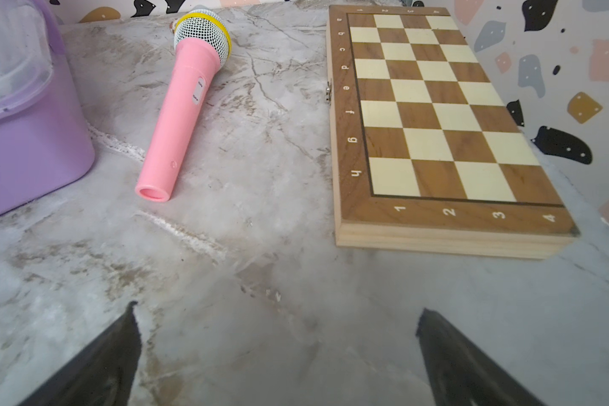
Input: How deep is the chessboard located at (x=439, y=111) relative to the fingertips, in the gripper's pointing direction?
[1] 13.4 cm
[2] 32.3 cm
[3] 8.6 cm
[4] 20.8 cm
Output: 1
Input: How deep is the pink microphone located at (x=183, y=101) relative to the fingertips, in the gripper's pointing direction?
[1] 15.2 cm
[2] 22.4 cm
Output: 1
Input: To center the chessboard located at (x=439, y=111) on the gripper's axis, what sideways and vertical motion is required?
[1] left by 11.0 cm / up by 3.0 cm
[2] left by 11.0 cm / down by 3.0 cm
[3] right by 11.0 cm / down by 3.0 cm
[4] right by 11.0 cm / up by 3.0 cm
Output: 4
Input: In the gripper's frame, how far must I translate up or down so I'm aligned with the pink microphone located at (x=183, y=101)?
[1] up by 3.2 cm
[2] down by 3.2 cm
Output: 1
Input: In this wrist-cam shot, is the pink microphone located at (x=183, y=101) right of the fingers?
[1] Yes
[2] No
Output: 2
